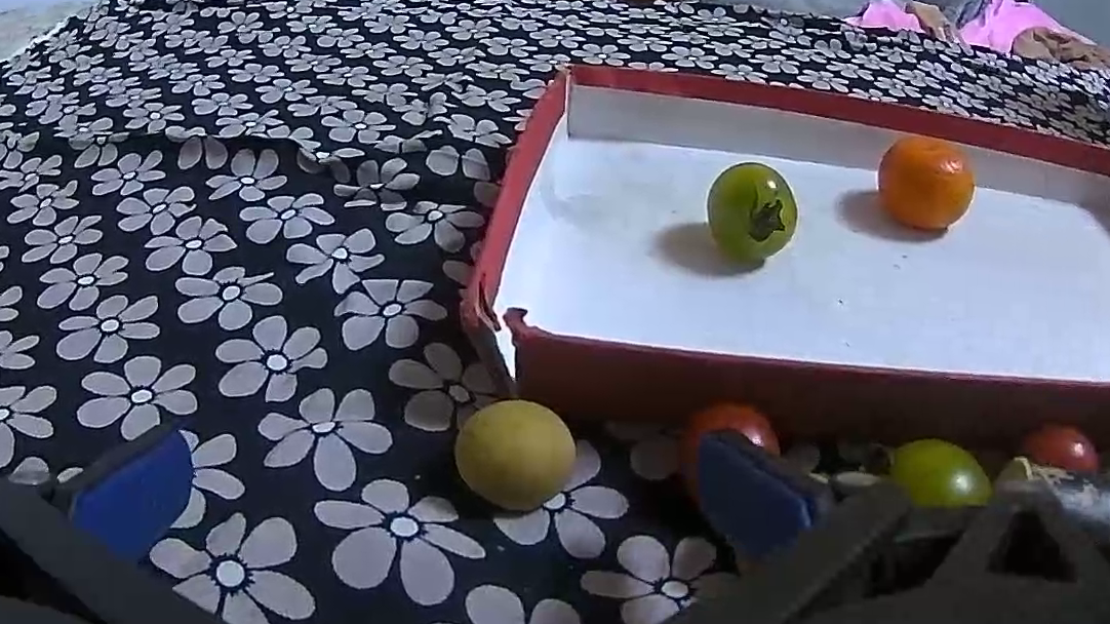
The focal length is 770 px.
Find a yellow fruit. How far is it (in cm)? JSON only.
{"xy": [515, 453], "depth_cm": 16.5}
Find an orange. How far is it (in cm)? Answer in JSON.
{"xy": [925, 184], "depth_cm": 26.5}
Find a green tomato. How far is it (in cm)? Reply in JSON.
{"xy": [753, 215], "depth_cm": 24.6}
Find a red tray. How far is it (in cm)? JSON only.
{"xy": [879, 404], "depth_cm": 17.0}
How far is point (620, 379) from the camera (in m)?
0.18
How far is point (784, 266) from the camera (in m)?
0.26
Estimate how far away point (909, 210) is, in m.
0.27
